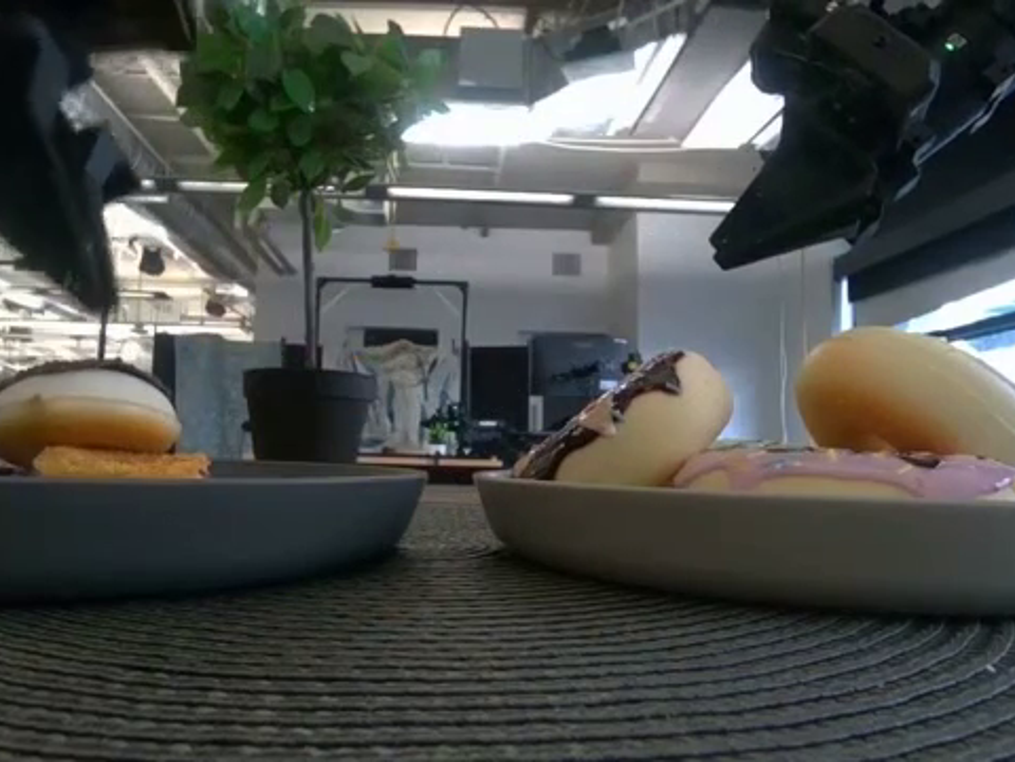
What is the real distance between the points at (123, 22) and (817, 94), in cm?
35.2
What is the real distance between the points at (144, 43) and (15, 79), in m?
0.073
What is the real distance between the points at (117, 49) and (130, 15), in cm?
2.0
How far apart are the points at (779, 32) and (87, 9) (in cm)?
32.9
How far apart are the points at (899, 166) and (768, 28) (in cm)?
10.0
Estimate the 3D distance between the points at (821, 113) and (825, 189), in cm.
3.5
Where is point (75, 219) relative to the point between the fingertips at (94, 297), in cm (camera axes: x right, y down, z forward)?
0.1, -2.3, -1.4
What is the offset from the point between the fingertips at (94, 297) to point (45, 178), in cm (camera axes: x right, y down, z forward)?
-0.5, -3.4, -1.8
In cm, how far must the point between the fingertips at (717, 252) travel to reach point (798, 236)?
4.6
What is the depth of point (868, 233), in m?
0.406
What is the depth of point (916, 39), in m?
0.274
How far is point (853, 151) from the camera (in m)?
0.317
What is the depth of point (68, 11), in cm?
24.4
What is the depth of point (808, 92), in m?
0.388
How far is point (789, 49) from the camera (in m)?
0.361
